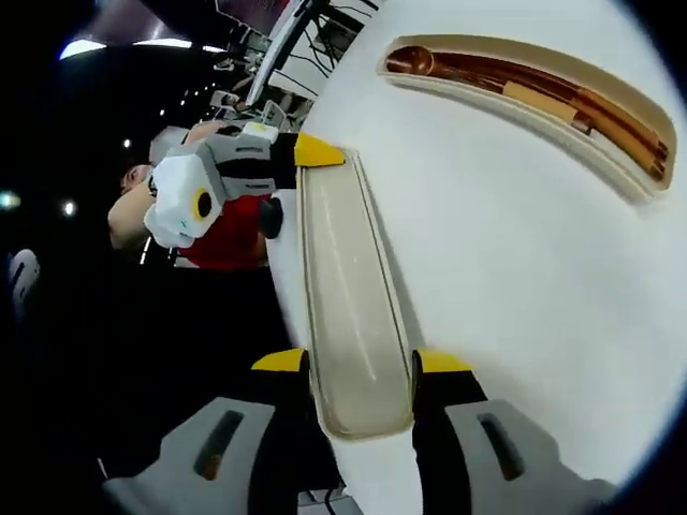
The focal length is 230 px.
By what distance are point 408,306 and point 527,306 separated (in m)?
0.077

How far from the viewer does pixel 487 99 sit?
9.3 centimetres

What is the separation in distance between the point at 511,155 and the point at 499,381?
0.121 meters

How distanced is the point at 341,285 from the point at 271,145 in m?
0.135

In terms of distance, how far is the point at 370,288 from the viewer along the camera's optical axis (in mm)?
135

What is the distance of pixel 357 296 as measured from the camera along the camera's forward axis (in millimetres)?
132

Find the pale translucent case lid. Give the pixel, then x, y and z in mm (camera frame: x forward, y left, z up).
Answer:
(346, 290), at (134, 6, -24)

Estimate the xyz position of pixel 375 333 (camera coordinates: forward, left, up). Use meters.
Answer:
(0.122, -0.011, -0.047)

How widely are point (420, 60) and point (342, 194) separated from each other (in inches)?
5.28

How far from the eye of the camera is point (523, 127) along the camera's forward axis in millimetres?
88

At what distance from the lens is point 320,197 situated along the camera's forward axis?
173 mm

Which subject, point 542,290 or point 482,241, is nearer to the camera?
point 542,290

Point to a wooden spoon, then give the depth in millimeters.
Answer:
(413,60), 135 millimeters

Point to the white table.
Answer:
(515, 278)

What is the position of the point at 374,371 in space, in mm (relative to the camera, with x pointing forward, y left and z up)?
(110, -10, -66)

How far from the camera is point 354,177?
18.7 centimetres

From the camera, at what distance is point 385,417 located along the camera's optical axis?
0.320ft

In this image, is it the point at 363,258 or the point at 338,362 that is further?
the point at 363,258

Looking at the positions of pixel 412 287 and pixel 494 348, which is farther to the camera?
pixel 412 287

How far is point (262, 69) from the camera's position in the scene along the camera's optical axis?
0.890 ft
